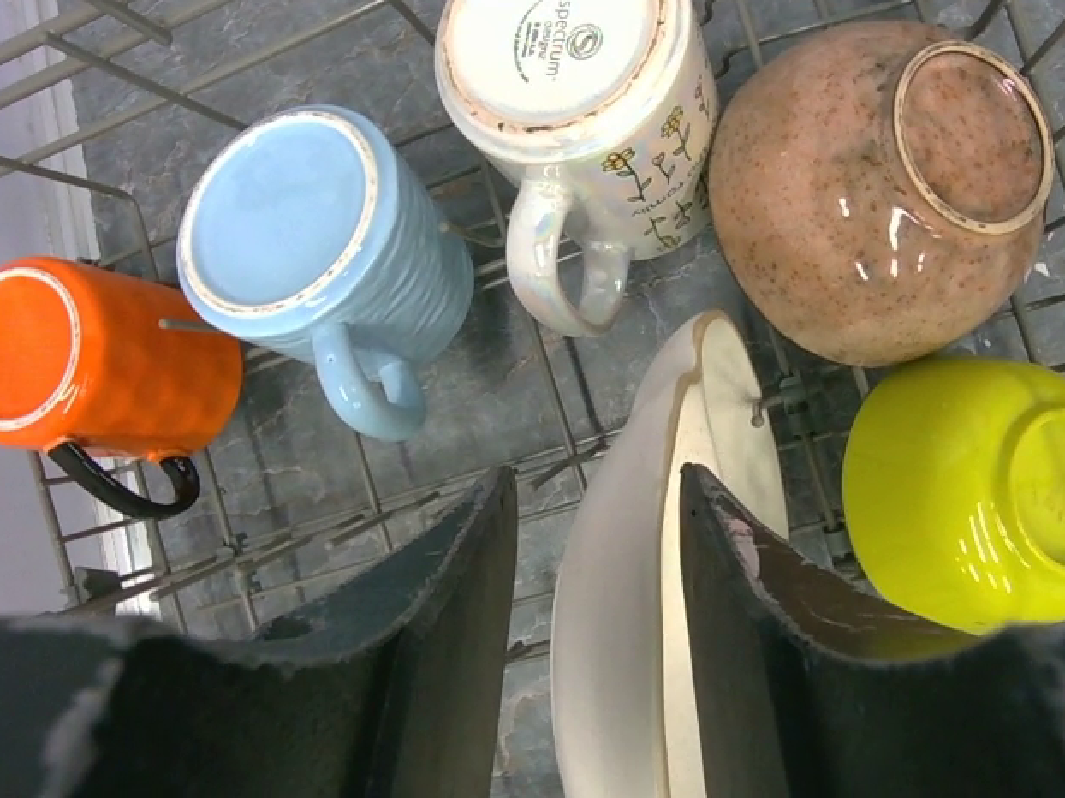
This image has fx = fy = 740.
If the image's left-right axis were reversed, which side of the white patterned mug located at (576, 79) would the light-blue mug located at (324, 266) be on: right or left?

Right.

If a spotlight sweeping sideways lit the light-blue mug located at (324, 266) first and then the orange mug located at (83, 382), which way was it moving, right or left?

Left.

Does moving the orange mug located at (83, 382) to the image centre require decreasing its x-coordinate?

No.

